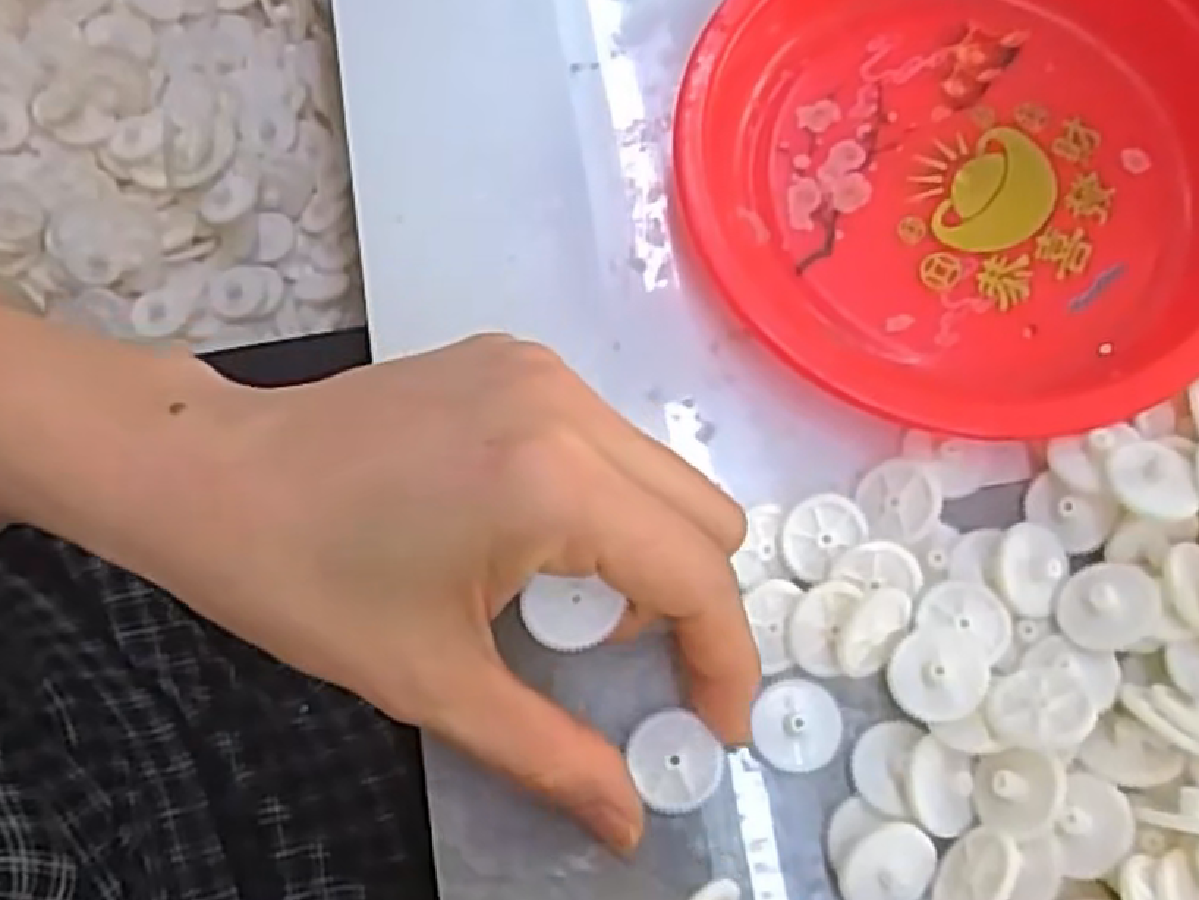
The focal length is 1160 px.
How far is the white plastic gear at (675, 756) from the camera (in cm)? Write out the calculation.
Edge pixels: (674, 709), (674, 816)
Physical size: about 2.4 cm
Apparent size = 816 - 709 = 107 px
Distance from the camera = focal length * physical size / apparent size = 1160 * 2.4 / 107 = 26.0 cm
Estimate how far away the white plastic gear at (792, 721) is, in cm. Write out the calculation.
Edge pixels: (797, 678), (797, 775)
Physical size: about 2.2 cm
Apparent size = 775 - 678 = 97 px
Distance from the camera = focal length * physical size / apparent size = 1160 * 2.2 / 97 = 26.3 cm
